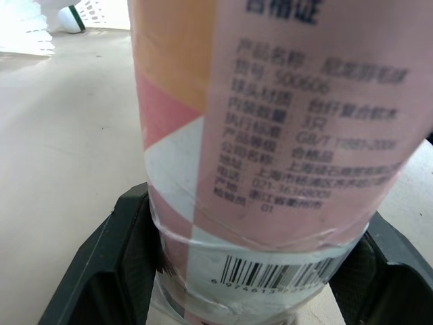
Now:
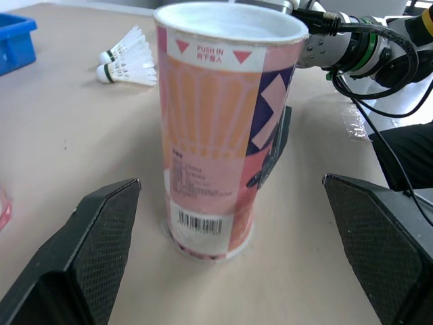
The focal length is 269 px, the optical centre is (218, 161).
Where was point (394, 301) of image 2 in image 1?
on the gripper
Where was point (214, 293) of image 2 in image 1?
out of view
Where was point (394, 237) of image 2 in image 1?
on the gripper
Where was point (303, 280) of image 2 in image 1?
out of view
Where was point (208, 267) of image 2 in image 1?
out of view
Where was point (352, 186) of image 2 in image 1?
on the gripper
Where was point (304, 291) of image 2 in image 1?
out of view
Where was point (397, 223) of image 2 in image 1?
on the gripper
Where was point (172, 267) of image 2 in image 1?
out of view
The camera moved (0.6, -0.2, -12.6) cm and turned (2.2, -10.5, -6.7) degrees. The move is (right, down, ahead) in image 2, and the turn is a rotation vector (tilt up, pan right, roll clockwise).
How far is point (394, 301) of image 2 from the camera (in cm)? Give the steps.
Same point in image 1: it moves with the camera, so can't triangulate
Depth by eye ≈ 6.4 cm
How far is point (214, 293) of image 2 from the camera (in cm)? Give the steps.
Same point in image 1: out of view, so can't triangulate
Depth by eye ≈ 16.5 cm
